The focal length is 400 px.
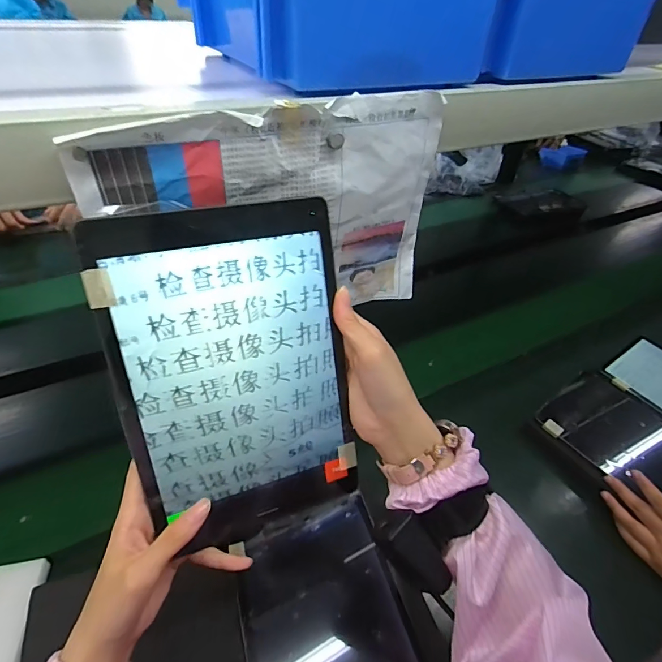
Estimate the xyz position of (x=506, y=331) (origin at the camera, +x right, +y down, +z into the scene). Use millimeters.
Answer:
(421, 2, 964)

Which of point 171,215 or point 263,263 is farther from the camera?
point 263,263

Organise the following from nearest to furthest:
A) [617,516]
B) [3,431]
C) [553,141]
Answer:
1. [617,516]
2. [3,431]
3. [553,141]

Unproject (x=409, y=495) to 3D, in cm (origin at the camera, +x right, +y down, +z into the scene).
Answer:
(6.0, 12.5, 30.6)

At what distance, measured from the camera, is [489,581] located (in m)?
0.287

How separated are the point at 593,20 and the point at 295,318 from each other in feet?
1.292

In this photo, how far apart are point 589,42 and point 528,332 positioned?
0.640 m

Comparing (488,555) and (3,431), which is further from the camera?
(3,431)

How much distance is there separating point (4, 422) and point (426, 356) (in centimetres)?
71.1

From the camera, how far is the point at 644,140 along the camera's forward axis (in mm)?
2056

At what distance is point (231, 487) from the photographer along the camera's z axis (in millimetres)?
313

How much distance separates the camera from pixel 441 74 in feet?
1.159

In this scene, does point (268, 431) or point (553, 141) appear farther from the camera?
point (553, 141)

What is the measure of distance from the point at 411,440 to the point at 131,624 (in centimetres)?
22.8

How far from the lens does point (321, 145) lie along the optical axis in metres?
0.313

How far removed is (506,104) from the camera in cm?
38.7

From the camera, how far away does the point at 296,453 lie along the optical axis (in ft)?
1.083

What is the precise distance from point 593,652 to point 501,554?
0.088 m

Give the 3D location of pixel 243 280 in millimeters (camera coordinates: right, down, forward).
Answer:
(-63, -36, 287)

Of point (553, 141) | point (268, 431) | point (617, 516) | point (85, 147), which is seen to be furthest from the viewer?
point (553, 141)

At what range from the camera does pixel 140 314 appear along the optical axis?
0.876ft

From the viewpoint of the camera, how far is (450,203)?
1.448 m

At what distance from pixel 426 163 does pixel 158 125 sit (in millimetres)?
233
